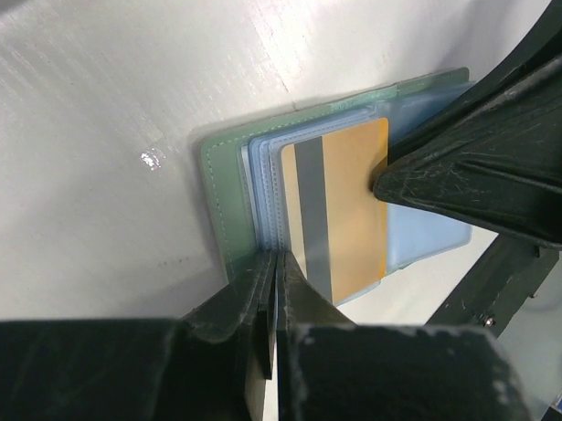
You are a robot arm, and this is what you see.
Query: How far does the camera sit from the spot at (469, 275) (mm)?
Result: Approximately 272 mm.
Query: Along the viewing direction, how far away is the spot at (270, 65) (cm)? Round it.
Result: The spot at (270, 65) sits about 13 cm away.
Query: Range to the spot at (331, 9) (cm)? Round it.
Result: Depth: 14 cm.
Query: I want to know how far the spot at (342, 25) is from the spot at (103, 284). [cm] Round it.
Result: My estimate is 13 cm.
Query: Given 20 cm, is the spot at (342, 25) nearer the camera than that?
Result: Yes
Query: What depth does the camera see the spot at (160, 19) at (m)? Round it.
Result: Roughly 0.11 m.
